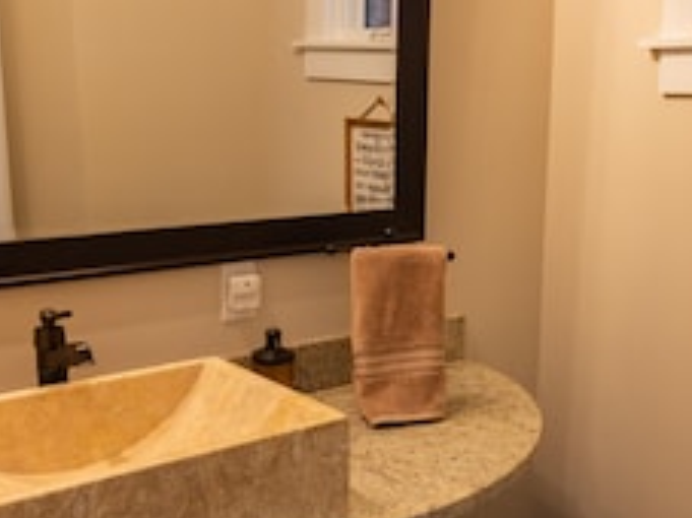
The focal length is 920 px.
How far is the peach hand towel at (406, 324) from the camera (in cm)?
158.9
